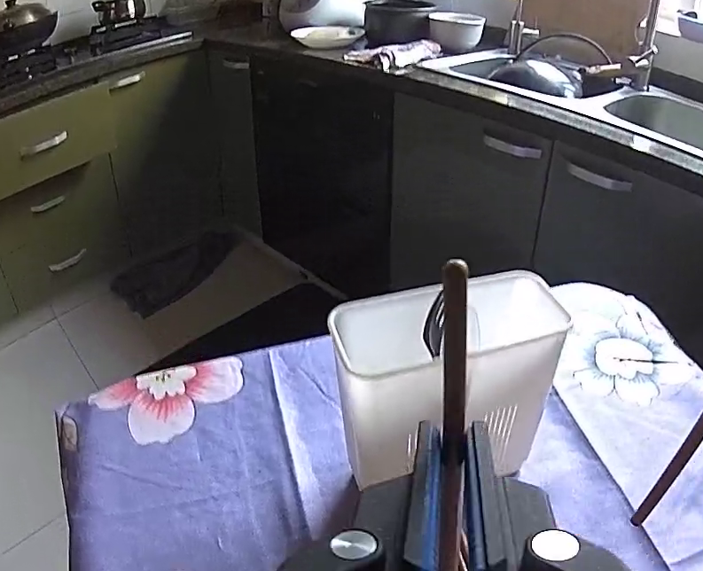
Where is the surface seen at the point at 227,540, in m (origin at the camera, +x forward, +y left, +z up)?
(0.369, 0.099, -0.186)

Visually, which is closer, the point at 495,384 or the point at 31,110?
the point at 495,384

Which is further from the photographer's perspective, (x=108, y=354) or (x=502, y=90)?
(x=108, y=354)

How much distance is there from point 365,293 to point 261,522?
1.225 metres

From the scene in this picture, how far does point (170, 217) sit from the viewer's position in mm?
1904

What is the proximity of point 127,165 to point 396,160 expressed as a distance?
3.158 ft

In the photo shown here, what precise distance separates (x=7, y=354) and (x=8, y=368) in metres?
0.076

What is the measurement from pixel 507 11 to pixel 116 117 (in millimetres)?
1234

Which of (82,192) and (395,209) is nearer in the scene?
(395,209)

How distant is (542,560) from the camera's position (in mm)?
71

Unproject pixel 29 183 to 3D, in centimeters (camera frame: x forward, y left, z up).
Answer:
(137.0, 94.8, 29.7)

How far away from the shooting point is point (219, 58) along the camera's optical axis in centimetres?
162.9

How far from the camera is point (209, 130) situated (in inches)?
72.43

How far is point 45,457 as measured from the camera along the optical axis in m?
1.266

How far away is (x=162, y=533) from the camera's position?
373mm

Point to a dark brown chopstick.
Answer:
[451,346]

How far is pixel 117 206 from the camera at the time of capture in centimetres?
172.3

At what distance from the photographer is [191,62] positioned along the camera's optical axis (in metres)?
1.659
